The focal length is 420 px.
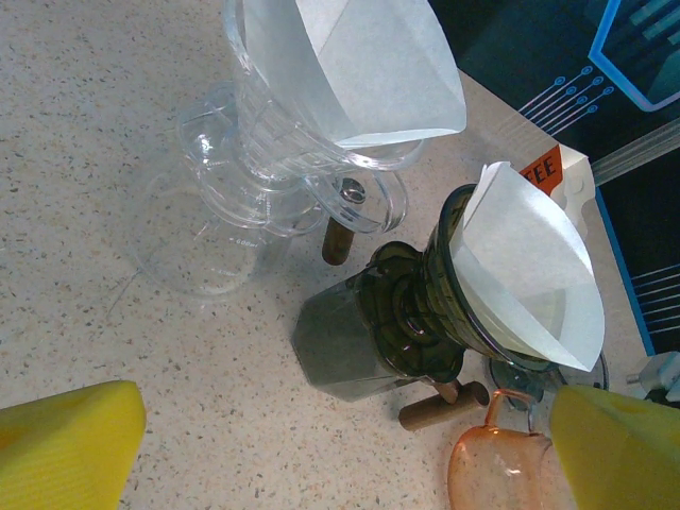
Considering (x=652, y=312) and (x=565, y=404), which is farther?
(x=652, y=312)

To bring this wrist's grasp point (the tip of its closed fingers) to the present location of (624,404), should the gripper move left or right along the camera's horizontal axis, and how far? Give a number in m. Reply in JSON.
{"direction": "right", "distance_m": 0.054}

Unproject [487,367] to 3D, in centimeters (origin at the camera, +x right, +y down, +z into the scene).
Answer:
(16.0, 12.2, 44.6)

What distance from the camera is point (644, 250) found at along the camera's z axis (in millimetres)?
813

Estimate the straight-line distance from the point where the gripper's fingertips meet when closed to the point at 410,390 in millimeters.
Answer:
301

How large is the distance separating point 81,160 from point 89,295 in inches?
3.86

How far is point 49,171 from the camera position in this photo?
270 millimetres

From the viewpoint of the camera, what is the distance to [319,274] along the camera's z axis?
0.365 m

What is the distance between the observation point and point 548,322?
232mm

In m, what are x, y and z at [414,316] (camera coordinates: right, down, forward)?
(0.044, 0.036, 0.244)

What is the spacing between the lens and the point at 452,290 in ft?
0.618

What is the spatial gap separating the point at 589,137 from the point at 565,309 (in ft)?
2.566

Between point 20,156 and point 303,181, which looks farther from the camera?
point 20,156

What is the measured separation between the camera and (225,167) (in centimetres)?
21.3

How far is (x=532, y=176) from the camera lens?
0.518 meters

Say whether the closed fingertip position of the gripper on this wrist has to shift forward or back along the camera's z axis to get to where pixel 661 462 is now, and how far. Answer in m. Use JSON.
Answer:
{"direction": "back", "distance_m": 0.030}

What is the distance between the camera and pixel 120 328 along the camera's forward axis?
0.258m

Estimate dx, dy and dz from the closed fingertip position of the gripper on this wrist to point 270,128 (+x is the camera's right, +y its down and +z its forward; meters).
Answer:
(-0.028, -0.084, 0.069)

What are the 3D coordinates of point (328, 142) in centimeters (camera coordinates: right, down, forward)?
(-0.4, -4.0, 15.0)

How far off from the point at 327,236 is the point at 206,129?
0.129 metres

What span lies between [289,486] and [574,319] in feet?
0.693

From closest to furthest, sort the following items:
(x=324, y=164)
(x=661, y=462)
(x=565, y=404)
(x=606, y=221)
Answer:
(x=661, y=462), (x=565, y=404), (x=324, y=164), (x=606, y=221)

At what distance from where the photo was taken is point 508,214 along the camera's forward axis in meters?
0.222

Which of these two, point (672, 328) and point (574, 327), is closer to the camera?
point (574, 327)

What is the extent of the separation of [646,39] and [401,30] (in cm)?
71.7

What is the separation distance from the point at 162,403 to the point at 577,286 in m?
0.260

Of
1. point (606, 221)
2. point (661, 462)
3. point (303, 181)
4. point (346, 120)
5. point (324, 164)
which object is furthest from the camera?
point (606, 221)
